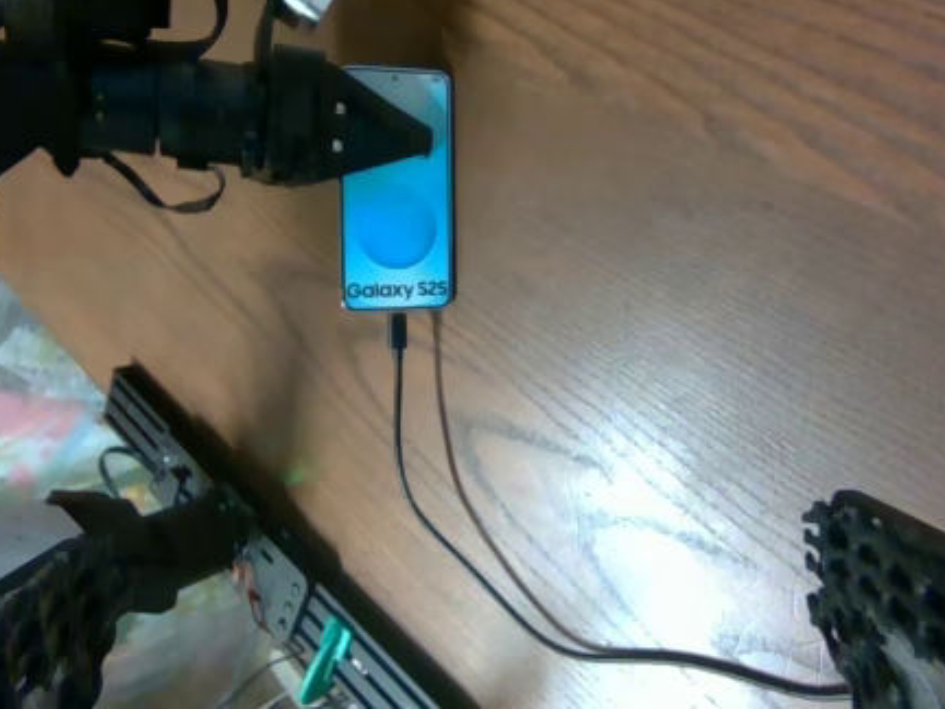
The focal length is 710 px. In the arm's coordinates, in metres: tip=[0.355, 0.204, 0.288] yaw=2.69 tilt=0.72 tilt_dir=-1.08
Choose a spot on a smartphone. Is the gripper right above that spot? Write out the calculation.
Smartphone: at (394, 195)
Where the gripper would land: (803, 372)
Gap right in the image ≈ -0.217 m
Gap up in the image ≈ 0.095 m
Image right, in the arm's axes = (cos(yaw), sin(yaw)) = (cos(2.69), sin(2.69)) = (-0.900, 0.436)
Image up, in the arm's axes = (-sin(yaw), cos(yaw)) = (-0.436, -0.900)
Move = gap right * image right + gap up * image up = -0.217 * (-0.900, 0.436) + 0.095 * (-0.436, -0.900) = (0.154, -0.180) m
Target = tip + move = (0.355, 0.204) + (0.154, -0.180) = (0.509, 0.024) m
Distance to move = sqrt(0.154^2 + (-0.180)^2) = 0.237 m
Lined up (within 0.02 m)? 0.237 >= 0.02, so no
